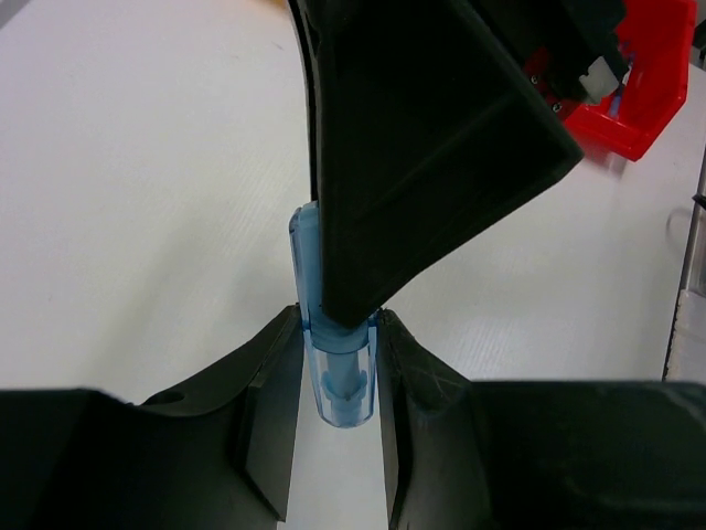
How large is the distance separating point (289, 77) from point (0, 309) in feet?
1.04

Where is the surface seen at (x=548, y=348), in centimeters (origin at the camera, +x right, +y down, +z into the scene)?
(17.8, 7.7, 39.9)

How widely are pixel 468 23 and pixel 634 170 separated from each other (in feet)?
1.61

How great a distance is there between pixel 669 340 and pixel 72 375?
21.07 inches

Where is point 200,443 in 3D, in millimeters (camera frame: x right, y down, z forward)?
(-18, 20, 49)

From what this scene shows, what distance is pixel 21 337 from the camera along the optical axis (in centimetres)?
32.2

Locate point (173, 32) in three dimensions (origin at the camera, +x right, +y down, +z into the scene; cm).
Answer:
(-18.0, -22.8, 42.0)

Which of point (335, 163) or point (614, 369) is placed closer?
point (335, 163)

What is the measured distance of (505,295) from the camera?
40.6cm

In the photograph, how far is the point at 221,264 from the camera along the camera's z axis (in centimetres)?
36.5

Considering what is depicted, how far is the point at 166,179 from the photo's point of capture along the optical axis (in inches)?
14.83

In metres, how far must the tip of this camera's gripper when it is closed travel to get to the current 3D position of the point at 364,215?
0.05

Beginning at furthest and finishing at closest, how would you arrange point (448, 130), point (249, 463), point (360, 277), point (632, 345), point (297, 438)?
1. point (632, 345)
2. point (297, 438)
3. point (360, 277)
4. point (448, 130)
5. point (249, 463)

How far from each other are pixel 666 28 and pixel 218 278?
54.1 centimetres

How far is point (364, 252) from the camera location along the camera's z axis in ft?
0.39

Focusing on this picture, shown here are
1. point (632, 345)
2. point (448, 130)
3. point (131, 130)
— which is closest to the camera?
point (448, 130)

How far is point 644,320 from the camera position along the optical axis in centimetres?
42.7

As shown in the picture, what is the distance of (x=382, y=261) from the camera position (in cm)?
12.1

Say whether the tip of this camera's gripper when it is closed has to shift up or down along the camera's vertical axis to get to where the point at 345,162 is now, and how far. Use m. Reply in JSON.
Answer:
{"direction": "up", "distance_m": 0.044}

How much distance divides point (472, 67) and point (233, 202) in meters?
0.32

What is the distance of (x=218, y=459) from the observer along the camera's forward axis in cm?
5.5

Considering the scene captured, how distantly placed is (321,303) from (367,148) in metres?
0.05

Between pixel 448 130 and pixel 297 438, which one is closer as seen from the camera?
pixel 448 130

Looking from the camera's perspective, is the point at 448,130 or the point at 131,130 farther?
the point at 131,130

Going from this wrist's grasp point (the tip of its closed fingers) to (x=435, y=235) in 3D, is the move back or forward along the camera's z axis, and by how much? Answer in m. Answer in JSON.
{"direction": "back", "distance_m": 0.033}

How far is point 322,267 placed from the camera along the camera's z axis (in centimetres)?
12.4

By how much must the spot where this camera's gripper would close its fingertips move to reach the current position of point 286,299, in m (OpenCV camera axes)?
(-0.053, 0.011, 0.217)
